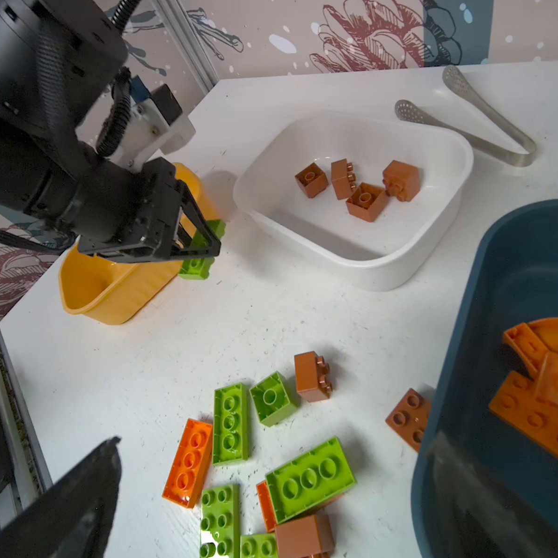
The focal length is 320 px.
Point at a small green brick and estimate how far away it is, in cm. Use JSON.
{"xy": [275, 407], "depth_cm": 28.2}
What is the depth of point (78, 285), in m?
0.477
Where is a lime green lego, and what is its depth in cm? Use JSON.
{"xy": [315, 477], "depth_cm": 23.2}
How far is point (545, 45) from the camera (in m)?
0.382
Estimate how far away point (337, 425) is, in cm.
26.8
